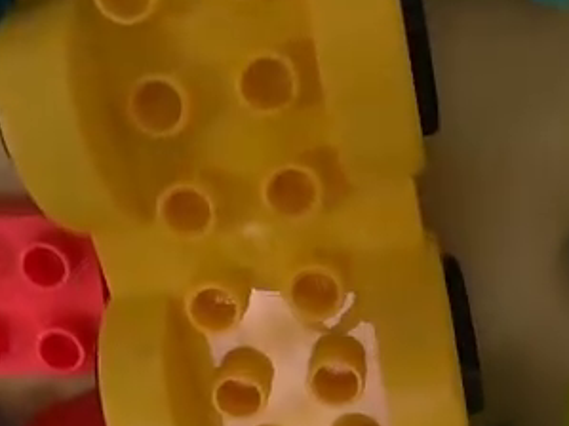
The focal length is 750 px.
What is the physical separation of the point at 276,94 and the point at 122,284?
0.135 ft

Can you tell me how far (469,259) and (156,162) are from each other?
6.0 centimetres

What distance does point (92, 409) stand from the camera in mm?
141

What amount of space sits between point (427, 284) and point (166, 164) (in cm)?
4.4

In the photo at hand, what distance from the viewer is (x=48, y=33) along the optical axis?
0.106 metres

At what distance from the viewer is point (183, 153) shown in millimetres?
115

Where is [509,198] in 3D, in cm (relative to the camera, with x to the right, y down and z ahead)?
(4.1, -0.3, 13.2)

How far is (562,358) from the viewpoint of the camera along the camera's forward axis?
0.461 ft

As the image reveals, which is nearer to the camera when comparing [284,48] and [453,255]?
[284,48]

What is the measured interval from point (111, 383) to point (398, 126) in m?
0.061

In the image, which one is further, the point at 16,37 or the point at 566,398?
the point at 566,398

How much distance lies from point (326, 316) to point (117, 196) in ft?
0.121

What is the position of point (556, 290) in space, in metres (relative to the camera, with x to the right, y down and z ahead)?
(0.051, 0.015, 0.136)

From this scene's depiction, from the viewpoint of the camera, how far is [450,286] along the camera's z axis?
0.120 m

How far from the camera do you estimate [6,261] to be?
0.136m

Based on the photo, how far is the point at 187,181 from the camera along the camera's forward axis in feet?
0.373

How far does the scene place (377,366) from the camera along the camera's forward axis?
12.1 cm

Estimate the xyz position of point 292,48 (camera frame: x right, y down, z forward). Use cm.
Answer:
(0.1, -2.4, 10.8)

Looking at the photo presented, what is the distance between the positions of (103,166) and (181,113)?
14 mm

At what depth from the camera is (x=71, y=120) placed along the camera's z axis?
0.106 m
